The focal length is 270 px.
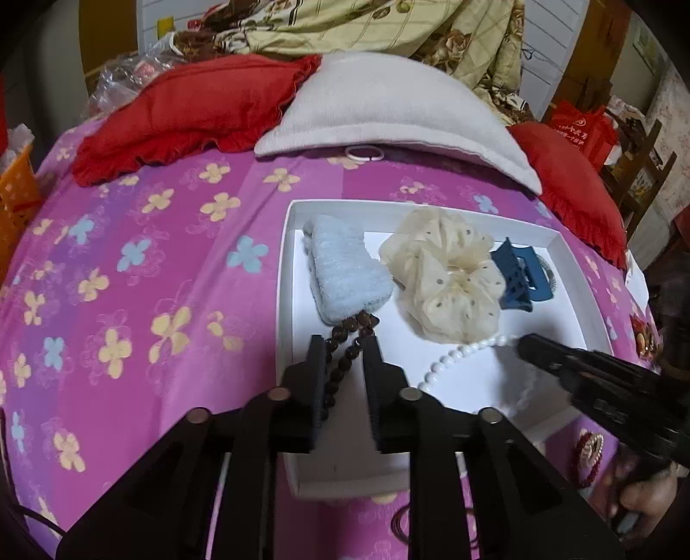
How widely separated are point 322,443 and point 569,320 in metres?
0.296

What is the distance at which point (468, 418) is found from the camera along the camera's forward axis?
0.220ft

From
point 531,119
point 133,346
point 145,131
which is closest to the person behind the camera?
point 133,346

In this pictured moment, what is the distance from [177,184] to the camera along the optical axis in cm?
24.9

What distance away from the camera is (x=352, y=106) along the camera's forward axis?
0.270m

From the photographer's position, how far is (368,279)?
0.171 meters

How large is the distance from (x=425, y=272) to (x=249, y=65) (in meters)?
0.390

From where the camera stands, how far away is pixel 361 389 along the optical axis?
166 millimetres

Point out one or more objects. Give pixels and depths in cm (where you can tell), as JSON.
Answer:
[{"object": "red bead bracelet", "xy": [589, 452]}, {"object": "light blue fluffy clip", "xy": [345, 272], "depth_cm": 16.8}, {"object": "tray floor", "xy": [474, 381], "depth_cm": 17.7}, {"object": "brown bead bracelet", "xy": [345, 349]}, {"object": "cream scrunchie", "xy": [449, 284], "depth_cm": 18.1}, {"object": "white tray", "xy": [298, 465]}]

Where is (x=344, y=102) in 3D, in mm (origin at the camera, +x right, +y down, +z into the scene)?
(4, -218, 269)

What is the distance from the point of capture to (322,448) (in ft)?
0.465

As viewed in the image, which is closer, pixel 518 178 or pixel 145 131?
pixel 145 131

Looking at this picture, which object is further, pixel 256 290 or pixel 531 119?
pixel 531 119

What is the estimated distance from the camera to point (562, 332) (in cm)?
21.4

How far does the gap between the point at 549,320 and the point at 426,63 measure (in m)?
0.811

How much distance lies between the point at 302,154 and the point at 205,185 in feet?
0.395

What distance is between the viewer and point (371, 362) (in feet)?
0.326

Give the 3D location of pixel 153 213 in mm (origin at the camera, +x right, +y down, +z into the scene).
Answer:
(-197, -72, 222)
